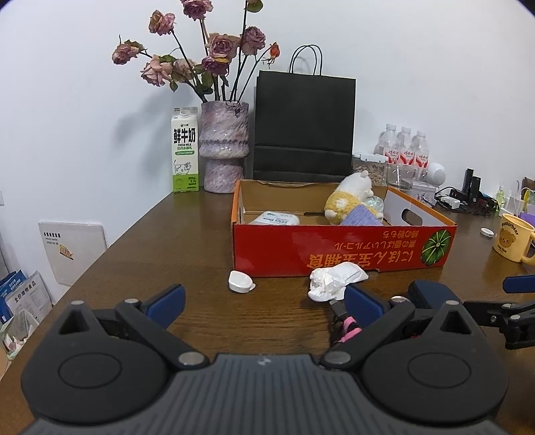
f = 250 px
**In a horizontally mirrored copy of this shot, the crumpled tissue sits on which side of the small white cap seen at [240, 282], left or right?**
Left

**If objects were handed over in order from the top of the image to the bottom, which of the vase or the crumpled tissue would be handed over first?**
The vase

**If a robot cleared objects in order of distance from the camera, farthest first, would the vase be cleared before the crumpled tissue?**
Yes

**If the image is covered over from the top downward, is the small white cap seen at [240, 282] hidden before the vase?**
No

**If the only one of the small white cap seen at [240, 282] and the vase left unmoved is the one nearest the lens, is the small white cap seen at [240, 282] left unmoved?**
Yes

